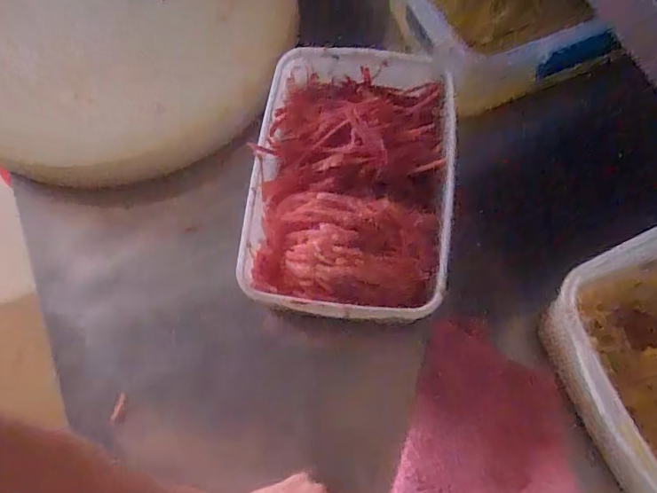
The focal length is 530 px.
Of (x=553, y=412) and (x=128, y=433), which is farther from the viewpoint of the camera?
(x=128, y=433)

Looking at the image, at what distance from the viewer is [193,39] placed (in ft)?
1.639

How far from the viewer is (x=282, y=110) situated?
0.508 metres

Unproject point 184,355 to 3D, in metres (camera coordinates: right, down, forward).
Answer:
(-0.147, 0.111, 0.538)

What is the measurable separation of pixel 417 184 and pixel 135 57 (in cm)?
30.9

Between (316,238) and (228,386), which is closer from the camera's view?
(316,238)

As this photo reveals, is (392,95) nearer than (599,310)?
No

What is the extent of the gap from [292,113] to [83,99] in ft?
0.797

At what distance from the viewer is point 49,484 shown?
12.76 inches

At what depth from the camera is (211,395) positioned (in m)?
0.532

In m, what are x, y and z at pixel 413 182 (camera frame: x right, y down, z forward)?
(0.076, -0.058, 0.472)

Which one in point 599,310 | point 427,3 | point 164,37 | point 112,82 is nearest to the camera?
point 599,310

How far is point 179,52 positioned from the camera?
51.8 centimetres

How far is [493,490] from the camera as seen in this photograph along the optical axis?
0.416 m

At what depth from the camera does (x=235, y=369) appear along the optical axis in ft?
1.762

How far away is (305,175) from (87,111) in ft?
0.897

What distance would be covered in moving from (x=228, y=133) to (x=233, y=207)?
0.117 meters

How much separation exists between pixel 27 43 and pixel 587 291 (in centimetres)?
56.3

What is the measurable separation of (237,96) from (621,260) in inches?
16.10

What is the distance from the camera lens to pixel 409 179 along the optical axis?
0.474 metres

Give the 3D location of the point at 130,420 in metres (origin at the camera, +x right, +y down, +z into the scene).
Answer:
(-0.194, 0.171, 0.516)

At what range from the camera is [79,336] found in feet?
1.745

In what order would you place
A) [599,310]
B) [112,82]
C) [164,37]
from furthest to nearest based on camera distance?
[112,82] → [164,37] → [599,310]
